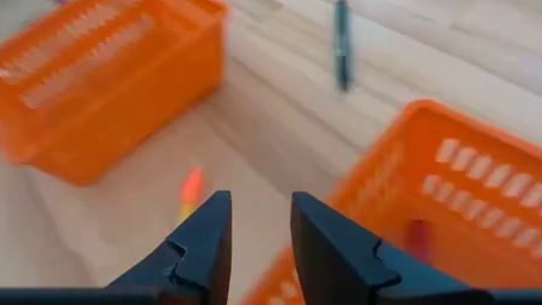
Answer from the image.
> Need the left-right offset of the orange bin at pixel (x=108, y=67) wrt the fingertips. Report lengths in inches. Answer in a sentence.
The left/right gap between the gripper fingers and the orange bin at pixel (x=108, y=67) measures 4.3 in to the left.
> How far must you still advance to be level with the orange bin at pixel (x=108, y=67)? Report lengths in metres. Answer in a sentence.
Only counting the approach direction, the orange bin at pixel (x=108, y=67) is forward of the fingertip plane by 0.214 m.
